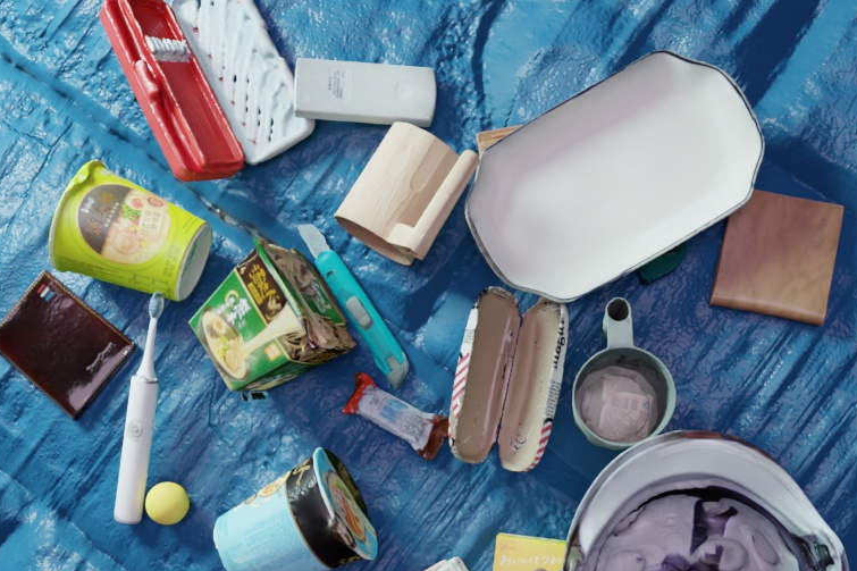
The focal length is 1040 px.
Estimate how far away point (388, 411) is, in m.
0.96
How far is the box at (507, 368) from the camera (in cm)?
93.2
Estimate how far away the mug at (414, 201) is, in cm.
94.1
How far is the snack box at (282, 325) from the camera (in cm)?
95.6
